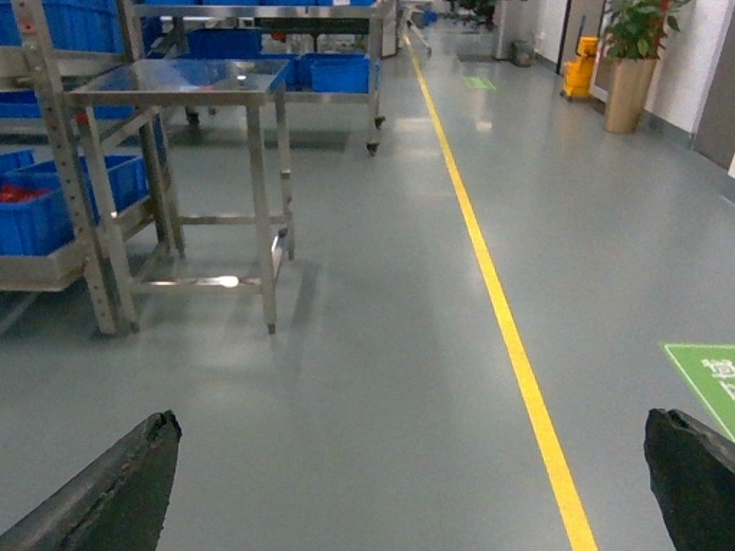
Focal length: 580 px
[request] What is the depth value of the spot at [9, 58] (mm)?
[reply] Around 1412 millimetres.
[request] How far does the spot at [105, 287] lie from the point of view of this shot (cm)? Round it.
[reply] Around 181 centimetres.
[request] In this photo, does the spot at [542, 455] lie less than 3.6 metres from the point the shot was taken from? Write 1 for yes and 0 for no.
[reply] 1
